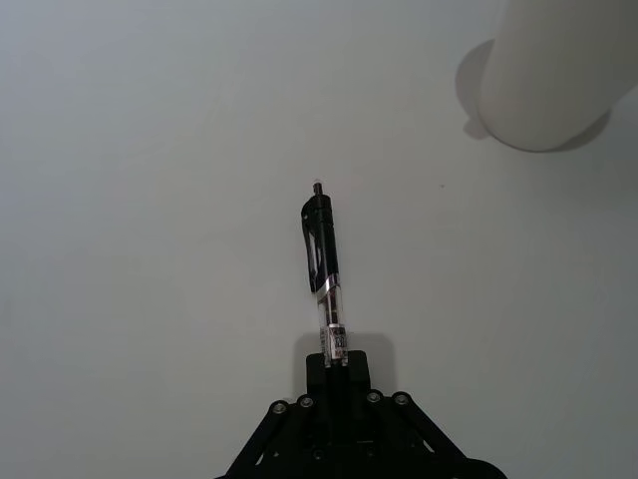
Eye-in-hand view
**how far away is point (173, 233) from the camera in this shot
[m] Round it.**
approximately 0.20 m

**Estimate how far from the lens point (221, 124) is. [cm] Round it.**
approximately 23 cm

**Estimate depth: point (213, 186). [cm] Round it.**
approximately 21 cm

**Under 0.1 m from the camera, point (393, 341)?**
nope

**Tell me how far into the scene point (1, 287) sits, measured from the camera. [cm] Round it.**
approximately 19 cm

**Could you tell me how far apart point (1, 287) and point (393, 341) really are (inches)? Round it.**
approximately 8 in

